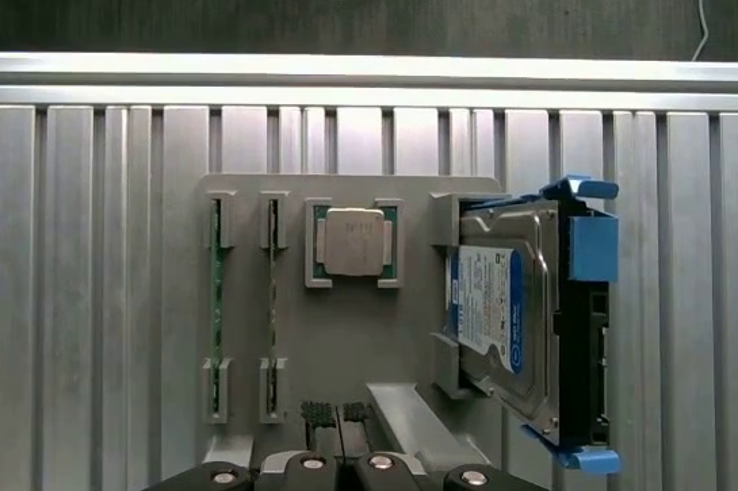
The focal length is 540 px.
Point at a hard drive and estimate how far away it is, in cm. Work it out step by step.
Pixel: (528, 323)
Edge pixels: (527, 202), (527, 425)
Size in pixels = 425 - 202 = 223 px
Physical size ≈ 10.1 cm
Distance = focal length · physical size / size in pixels = 540 · 10.1 / 223 = 24.5 cm
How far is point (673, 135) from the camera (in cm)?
38.3
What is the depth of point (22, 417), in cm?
35.6
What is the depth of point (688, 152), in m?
0.384
